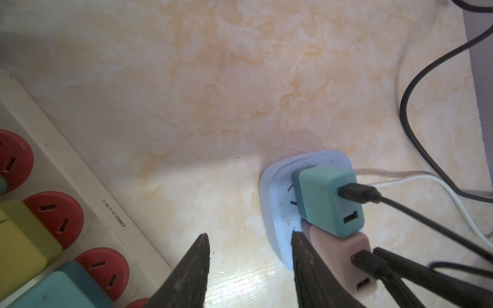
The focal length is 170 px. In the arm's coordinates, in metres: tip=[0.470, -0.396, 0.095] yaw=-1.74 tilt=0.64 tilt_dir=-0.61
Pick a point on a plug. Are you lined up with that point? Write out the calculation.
Plug: at (336, 250)
Going straight down, the gripper lands at: (223, 212)
Offset right in the picture ≈ 0.066 m
Offset up in the picture ≈ -0.013 m
Picture right, in the arm's axes = (cos(yaw), sin(yaw)) = (cos(-1.74), sin(-1.74)) = (-0.168, -0.986)
Picture up, in the arm's axes = (-sin(yaw), cos(yaw)) = (0.986, -0.168)
Move = offset right · picture right + offset up · picture up = 0.066 · (-0.168, -0.986) + (-0.013) · (0.986, -0.168) = (-0.024, -0.063) m
Target = tip + move = (0.470, -0.396) + (-0.024, -0.063) = (0.446, -0.459) m
Distance to move = √((-0.024)² + (-0.063)²) = 0.067 m
Lined up (within 0.02 m)? 0.067 ≥ 0.02, so no
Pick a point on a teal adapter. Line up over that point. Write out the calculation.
Teal adapter: at (336, 214)
Going straight down, the gripper lands at: (223, 212)
Offset right in the picture ≈ 0.064 m
Offset up in the picture ≈ 0.011 m
Picture right, in the arm's axes = (cos(yaw), sin(yaw)) = (cos(-1.74), sin(-1.74)) = (-0.168, -0.986)
Picture up, in the arm's axes = (-sin(yaw), cos(yaw)) = (0.986, -0.168)
Move = offset right · picture right + offset up · picture up = 0.064 · (-0.168, -0.986) + 0.011 · (0.986, -0.168) = (0.000, -0.065) m
Target = tip + move = (0.470, -0.396) + (0.000, -0.065) = (0.470, -0.461) m
Distance to move = √(0.000² + (-0.065)²) = 0.065 m
Lined up before the move (within 0.02 m)? 0.065 ≥ 0.02, so no
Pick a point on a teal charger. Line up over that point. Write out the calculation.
Teal charger: at (67, 288)
Going straight down, the gripper lands at: (223, 212)
Offset right in the picture ≈ -0.089 m
Offset up in the picture ≈ -0.016 m
Picture right, in the arm's axes = (cos(yaw), sin(yaw)) = (cos(-1.74), sin(-1.74)) = (-0.168, -0.986)
Picture up, in the arm's axes = (-sin(yaw), cos(yaw)) = (0.986, -0.168)
Move = offset right · picture right + offset up · picture up = -0.089 · (-0.168, -0.986) + (-0.016) · (0.986, -0.168) = (-0.001, 0.090) m
Target = tip + move = (0.470, -0.396) + (-0.001, 0.090) = (0.469, -0.306) m
Distance to move = √((-0.001)² + 0.090²) = 0.090 m
Lined up before the move (within 0.02 m)? 0.090 ≥ 0.02, so no
